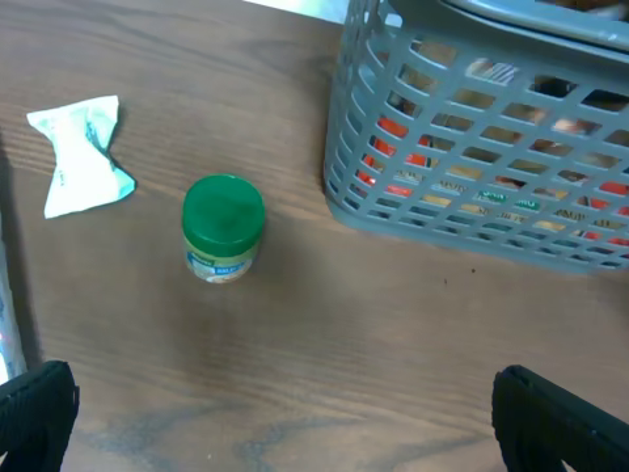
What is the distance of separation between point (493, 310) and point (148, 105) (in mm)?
433

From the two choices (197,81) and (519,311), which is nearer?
(519,311)

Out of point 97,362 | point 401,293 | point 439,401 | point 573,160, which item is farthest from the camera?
point 401,293

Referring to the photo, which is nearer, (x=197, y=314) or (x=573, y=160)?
(x=573, y=160)

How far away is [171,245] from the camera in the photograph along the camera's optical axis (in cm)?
39.5

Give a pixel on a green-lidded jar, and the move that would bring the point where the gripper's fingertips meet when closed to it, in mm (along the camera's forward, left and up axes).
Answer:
(223, 226), offset (232, 64, 42)

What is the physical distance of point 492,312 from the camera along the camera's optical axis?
44.8cm

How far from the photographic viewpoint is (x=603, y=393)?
0.436 metres

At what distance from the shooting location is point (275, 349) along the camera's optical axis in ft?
1.228

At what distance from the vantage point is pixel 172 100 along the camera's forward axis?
47.9cm

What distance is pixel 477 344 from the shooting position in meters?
0.427

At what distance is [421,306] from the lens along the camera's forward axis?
1.416 feet

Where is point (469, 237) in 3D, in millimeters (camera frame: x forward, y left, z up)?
(440, -155, -2)

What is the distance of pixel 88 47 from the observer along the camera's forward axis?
0.486 metres

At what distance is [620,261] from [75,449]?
0.525 metres

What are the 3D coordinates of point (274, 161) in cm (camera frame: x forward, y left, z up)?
(47.2, 4.5, 8.2)

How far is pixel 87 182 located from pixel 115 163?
60 mm

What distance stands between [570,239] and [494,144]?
179 millimetres
